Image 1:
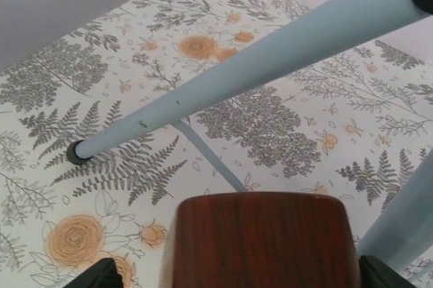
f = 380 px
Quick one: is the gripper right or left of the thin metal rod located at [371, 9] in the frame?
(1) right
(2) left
(2)
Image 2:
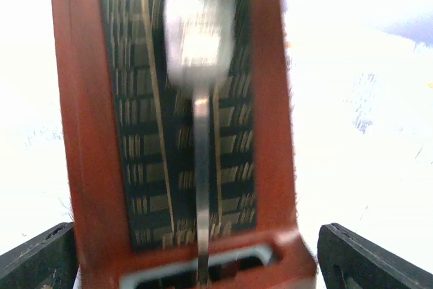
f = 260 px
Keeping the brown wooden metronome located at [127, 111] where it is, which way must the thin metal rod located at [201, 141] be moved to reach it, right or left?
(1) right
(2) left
(2)
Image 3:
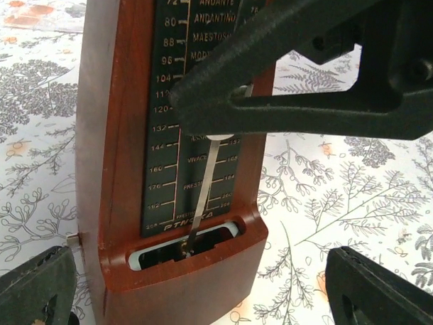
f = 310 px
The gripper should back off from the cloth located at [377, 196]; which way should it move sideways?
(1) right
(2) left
(2)
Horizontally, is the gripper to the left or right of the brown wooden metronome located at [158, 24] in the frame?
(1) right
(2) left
(1)
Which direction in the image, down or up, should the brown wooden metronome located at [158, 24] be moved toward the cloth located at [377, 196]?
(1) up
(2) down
(2)
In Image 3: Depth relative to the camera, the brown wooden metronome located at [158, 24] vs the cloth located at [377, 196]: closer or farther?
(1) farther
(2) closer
(2)
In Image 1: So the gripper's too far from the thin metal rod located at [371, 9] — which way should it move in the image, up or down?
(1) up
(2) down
(1)
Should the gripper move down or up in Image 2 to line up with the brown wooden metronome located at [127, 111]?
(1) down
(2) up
(2)
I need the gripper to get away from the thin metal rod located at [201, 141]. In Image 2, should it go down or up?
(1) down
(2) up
(1)
